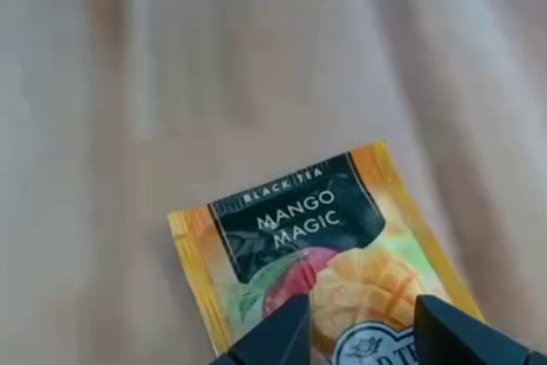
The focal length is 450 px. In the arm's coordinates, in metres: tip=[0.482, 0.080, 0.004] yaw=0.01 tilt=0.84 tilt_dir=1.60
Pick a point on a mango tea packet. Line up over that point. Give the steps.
Mango tea packet: pixel (319, 284)
Spot straight below the gripper: (369, 320)
Offset right in the picture: about -0.013 m
Offset up in the picture: about 0.009 m
Picture right, in the arm's axes = (cos(yaw), sin(yaw)) = (cos(0.01), sin(0.01)) = (1.000, 0.010)
Picture up, in the arm's axes = (-sin(yaw), cos(yaw)) = (-0.010, 1.000)
Move = offset right * picture right + offset up * picture up = -0.013 * (1.000, 0.010) + 0.009 * (-0.010, 1.000) = (-0.013, 0.009) m
New position = tip + move = (0.482, 0.080) + (-0.013, 0.009) = (0.469, 0.089) m
Distance to move = sqrt((-0.013)^2 + 0.009^2) = 0.016 m
Lined up before the move (within 0.02 m)? 0.016 < 0.02, so yes
